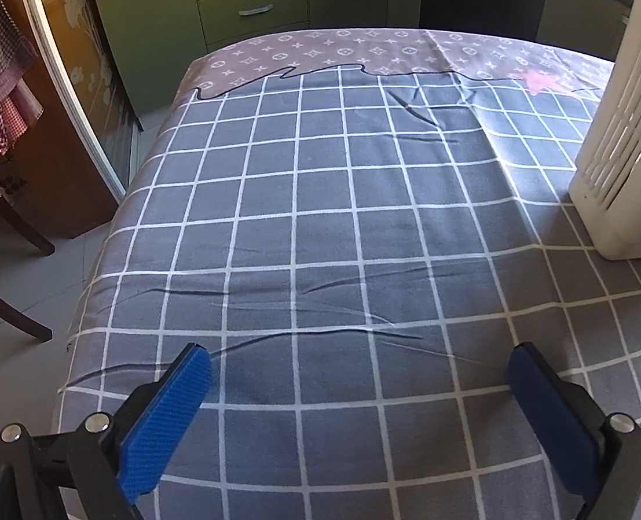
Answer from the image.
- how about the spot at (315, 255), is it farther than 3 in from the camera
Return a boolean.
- true
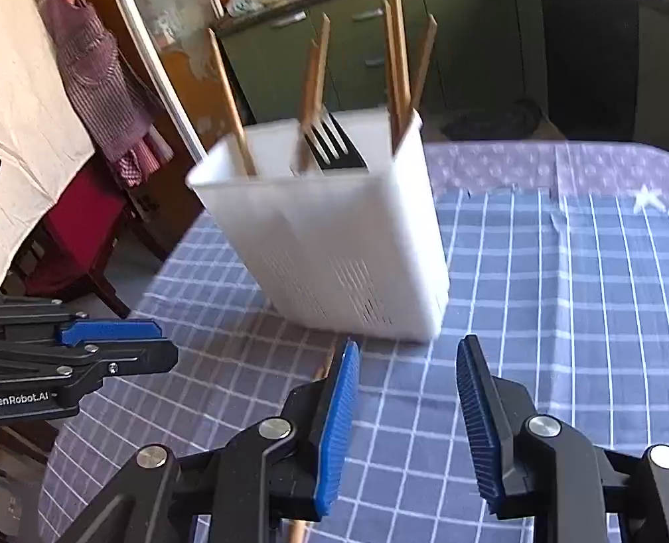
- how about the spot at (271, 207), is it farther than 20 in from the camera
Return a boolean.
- false
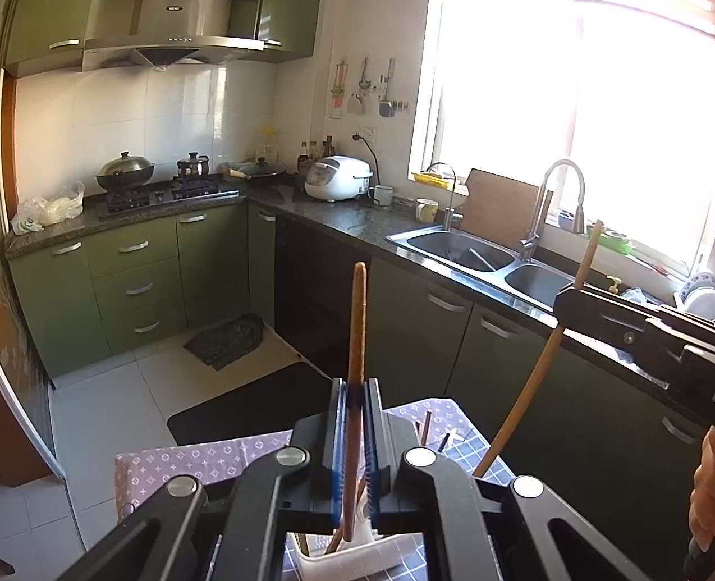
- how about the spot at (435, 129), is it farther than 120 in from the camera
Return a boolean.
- false
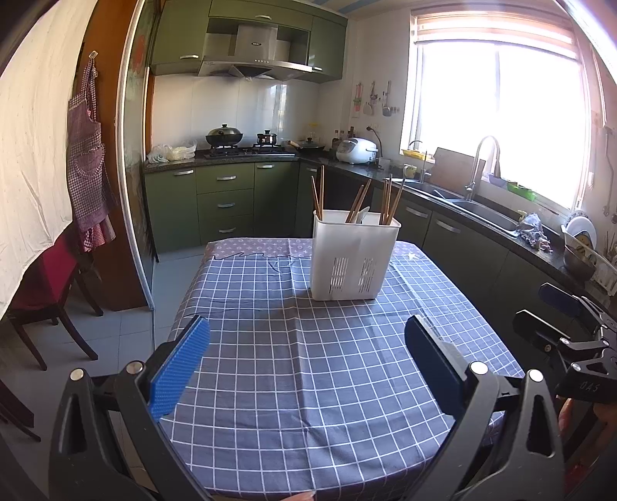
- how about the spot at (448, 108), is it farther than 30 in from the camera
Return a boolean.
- true
